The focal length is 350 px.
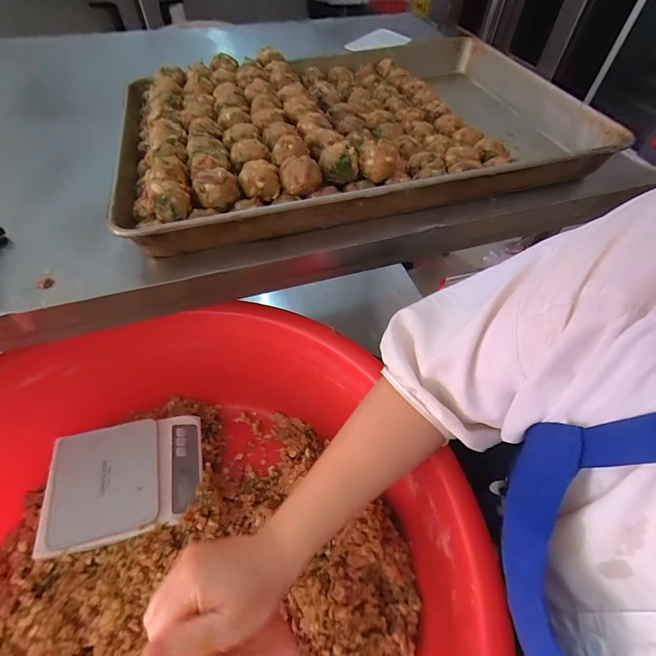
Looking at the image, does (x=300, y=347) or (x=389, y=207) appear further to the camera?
(x=300, y=347)

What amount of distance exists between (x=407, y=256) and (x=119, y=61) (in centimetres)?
78.4

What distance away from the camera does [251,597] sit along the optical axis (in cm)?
27.1

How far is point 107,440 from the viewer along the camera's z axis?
19.15 inches

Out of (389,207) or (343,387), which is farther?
(343,387)

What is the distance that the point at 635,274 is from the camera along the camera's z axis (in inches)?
7.21

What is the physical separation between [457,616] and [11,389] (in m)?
0.553

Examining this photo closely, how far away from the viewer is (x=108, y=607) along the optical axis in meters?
0.378

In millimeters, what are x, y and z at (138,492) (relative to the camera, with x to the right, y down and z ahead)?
(-244, 211, 454)

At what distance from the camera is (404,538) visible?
42.2cm

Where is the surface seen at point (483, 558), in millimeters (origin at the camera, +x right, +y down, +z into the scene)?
(141, 209, 321)

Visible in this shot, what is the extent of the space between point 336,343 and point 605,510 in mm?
311

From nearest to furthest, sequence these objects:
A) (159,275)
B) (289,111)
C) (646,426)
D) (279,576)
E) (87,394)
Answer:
1. (646,426)
2. (279,576)
3. (159,275)
4. (289,111)
5. (87,394)

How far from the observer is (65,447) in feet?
1.555

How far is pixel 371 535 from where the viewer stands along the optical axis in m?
0.384

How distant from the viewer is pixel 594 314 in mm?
202

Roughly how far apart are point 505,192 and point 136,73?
2.681 feet

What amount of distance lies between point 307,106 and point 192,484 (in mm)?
525

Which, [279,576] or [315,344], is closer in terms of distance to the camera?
[279,576]

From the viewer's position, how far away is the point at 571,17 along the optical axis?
143.6 centimetres

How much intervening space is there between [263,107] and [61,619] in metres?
0.632

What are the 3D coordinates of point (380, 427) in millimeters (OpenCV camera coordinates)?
(52, 98, 350)

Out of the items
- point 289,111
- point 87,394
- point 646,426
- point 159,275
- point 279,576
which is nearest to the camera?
point 646,426
